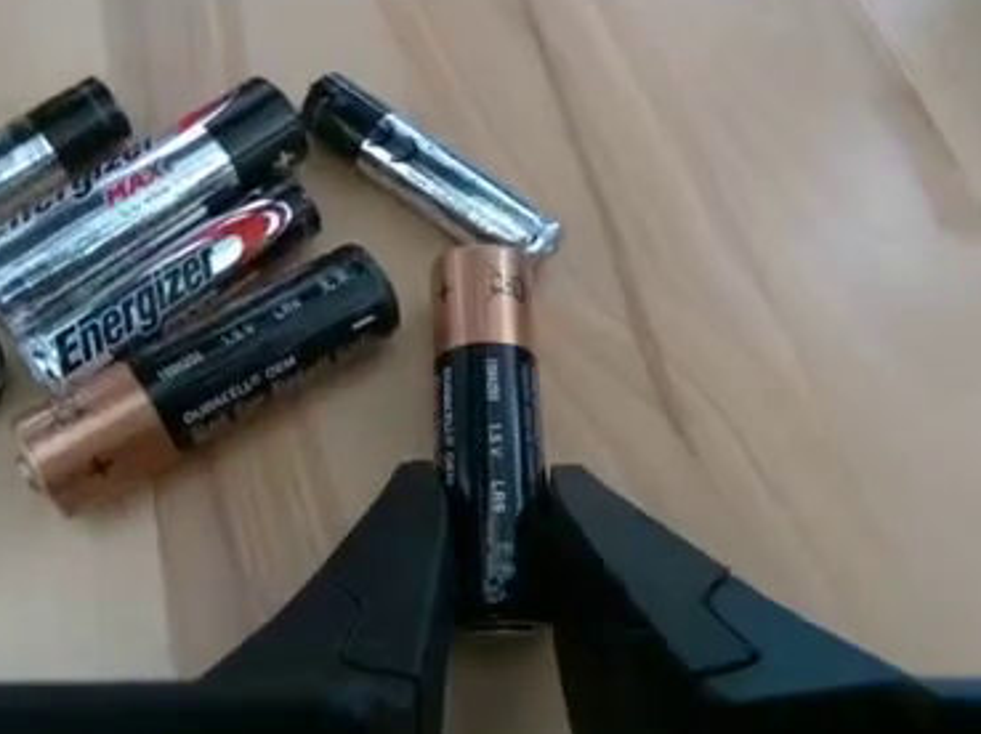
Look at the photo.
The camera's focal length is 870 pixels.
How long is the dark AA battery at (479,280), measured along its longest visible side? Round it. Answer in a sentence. It's about 5 cm long.
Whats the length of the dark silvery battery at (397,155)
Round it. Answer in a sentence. It comes to about 4 cm.
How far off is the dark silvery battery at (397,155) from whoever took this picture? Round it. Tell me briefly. About 12 cm.
